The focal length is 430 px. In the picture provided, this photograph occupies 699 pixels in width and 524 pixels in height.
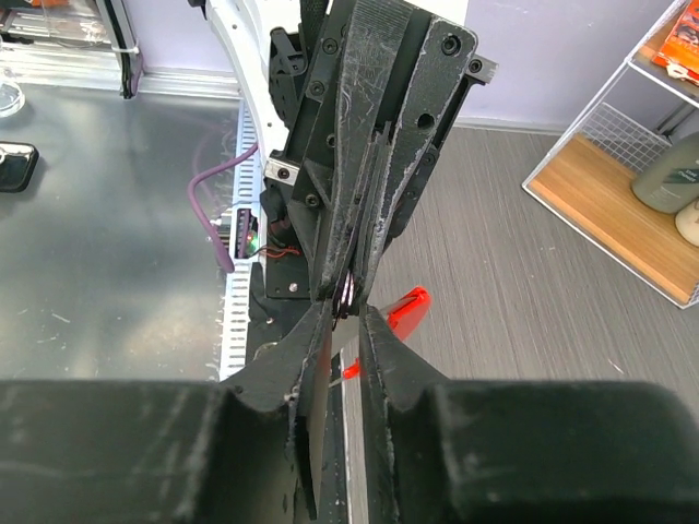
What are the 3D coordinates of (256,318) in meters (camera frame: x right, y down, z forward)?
(-0.115, 0.069, 0.517)

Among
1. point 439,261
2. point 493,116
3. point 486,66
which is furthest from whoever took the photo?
point 493,116

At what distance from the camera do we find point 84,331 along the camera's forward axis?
0.48 m

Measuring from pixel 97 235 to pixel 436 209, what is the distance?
0.47 metres

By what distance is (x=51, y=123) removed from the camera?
1.988 ft

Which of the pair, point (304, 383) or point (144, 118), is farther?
point (144, 118)

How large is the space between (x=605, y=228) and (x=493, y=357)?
1.006ft

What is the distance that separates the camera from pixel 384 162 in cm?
16.3

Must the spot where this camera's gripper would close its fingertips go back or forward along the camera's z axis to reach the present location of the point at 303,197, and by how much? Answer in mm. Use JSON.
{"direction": "forward", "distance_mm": 56}

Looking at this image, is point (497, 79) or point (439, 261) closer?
point (439, 261)

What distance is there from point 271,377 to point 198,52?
714 mm

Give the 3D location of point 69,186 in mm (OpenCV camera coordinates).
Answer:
(-375, -100, 564)

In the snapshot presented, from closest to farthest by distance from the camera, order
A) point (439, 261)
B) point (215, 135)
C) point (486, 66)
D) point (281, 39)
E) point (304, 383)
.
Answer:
point (304, 383) < point (486, 66) < point (281, 39) < point (439, 261) < point (215, 135)

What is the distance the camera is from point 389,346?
10.1 centimetres

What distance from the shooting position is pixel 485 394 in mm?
34

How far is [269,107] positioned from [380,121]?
311mm

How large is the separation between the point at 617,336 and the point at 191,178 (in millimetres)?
635

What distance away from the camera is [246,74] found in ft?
1.45

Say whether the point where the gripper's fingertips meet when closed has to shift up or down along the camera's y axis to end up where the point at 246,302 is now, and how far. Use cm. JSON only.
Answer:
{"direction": "down", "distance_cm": 3.3}

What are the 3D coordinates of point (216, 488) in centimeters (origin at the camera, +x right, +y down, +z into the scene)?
(-0.9, 1.6, 3.0)

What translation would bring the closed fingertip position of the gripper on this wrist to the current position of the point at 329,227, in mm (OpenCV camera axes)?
(-5, -31, 11)

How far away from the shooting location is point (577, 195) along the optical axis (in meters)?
0.69

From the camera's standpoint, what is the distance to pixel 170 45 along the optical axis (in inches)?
25.60

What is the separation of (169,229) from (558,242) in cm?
56.4

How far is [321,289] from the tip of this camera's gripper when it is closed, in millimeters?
11

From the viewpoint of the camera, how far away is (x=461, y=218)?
0.65 meters

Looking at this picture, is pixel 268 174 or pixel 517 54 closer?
pixel 268 174
